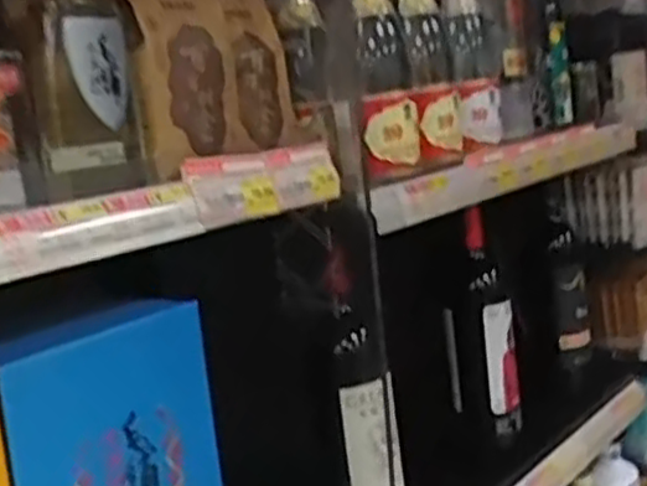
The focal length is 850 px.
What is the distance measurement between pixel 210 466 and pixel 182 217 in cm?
16.1

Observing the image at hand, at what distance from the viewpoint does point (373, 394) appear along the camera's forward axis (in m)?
0.71

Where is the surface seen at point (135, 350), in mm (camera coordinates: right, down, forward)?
(-106, 60, 478)

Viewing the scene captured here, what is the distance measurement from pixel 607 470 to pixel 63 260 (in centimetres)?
87.2

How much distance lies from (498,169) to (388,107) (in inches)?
6.20

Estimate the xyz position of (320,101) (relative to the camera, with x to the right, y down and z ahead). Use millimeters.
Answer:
(-3, -119, 708)

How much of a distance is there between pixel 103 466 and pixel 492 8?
0.62 metres

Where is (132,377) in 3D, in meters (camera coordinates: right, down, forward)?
(-0.108, 0.076, 0.476)

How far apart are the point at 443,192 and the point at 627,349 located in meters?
0.56

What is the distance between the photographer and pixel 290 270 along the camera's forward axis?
2.132 feet

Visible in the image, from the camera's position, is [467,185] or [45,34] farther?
[467,185]

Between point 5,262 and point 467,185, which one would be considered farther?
point 467,185

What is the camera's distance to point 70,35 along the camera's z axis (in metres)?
0.44

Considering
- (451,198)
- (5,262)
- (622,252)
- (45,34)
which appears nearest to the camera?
(5,262)

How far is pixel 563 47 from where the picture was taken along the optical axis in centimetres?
92.8

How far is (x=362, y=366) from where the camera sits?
711 mm

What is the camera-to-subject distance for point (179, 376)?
0.50 meters

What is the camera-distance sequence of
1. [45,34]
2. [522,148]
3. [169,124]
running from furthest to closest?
1. [522,148]
2. [169,124]
3. [45,34]

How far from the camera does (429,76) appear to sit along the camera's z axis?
72.3 cm

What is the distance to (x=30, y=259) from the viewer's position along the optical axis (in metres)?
0.41

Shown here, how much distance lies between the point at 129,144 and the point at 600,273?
76.6 centimetres

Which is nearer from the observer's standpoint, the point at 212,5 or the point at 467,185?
the point at 212,5

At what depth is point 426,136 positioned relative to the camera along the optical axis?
0.75 metres
